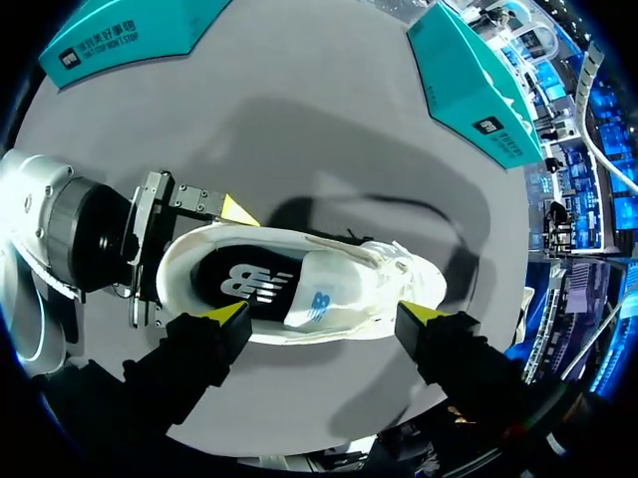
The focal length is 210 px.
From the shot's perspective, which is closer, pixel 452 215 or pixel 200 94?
pixel 200 94

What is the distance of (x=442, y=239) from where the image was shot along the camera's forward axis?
297 millimetres

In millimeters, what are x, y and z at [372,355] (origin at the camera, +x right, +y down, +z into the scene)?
(67, 172, 248)

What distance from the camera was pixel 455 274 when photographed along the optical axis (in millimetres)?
309

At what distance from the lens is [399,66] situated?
0.965ft

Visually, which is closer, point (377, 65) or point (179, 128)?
point (179, 128)

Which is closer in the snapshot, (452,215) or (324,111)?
(324,111)

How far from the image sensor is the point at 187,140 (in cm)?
18.2

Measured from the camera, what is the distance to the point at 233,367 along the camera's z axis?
18.7 centimetres

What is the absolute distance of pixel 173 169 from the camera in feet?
0.581

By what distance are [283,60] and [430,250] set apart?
1.145 ft

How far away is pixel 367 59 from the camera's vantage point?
26.9cm

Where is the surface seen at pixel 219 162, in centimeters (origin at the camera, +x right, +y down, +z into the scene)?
(-10.9, -7.0, 19.5)

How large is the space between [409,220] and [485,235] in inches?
9.57

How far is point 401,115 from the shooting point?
11.08 inches

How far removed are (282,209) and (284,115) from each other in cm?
11.4

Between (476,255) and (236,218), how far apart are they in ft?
1.355
